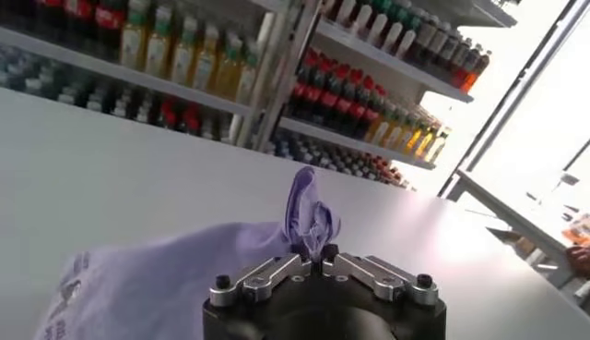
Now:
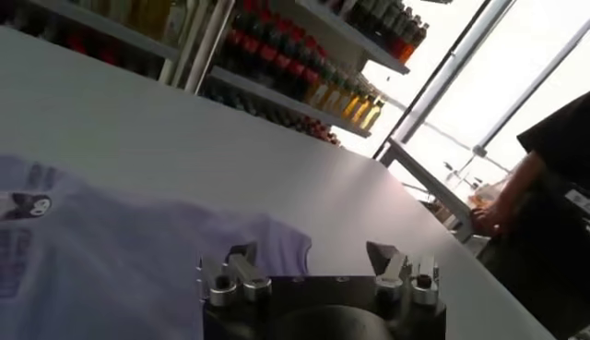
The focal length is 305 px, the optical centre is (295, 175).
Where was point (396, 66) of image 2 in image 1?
[459, 96]
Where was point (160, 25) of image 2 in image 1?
[234, 87]
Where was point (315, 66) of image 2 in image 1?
[375, 106]
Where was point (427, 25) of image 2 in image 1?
[489, 52]
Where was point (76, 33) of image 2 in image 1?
[166, 102]
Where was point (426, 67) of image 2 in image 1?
[490, 90]
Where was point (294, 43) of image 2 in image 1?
[354, 87]
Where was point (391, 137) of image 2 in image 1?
[459, 168]
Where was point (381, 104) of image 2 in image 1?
[445, 135]
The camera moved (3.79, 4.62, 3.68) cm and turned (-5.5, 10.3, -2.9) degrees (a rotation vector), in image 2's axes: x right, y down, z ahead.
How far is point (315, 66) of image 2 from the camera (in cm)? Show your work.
Match in image 1: (375, 106)
Lens distortion: small
With the camera's turn undone = (375, 106) rotated by (5.5, -10.3, 2.9) degrees = (324, 80)
Parallax in y = 80 − 66 = 14 px
Pixels from centre = 80 − 175 = -95 px
Depth = (focal length × move down − pixels from centre × move ahead) / parallax = (305 × 4.62 − (-95) × 3.68) / 14 = (1409.1 − (-349.6)) / 14 = 1758.7 / 14 = 125.6 cm
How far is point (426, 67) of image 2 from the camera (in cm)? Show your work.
Match in image 1: (490, 90)
Lens distortion: small
With the camera's turn undone = (490, 90) rotated by (5.5, -10.3, 2.9) degrees = (429, 75)
Parallax in y = 75 − 67 = 8 px, too small to triangulate
Depth by eye ≈ 213.8 cm
